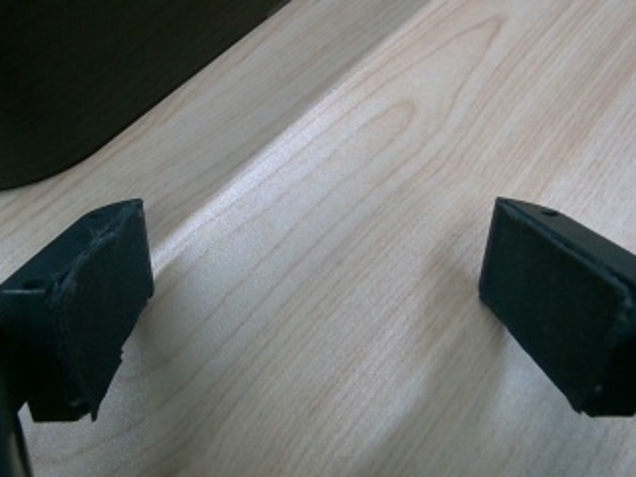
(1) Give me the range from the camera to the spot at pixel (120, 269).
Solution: 0.076 metres
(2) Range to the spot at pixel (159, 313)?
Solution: 0.096 metres
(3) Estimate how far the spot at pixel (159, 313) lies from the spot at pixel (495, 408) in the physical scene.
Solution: 0.077 metres
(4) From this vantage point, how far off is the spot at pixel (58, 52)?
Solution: 0.085 metres
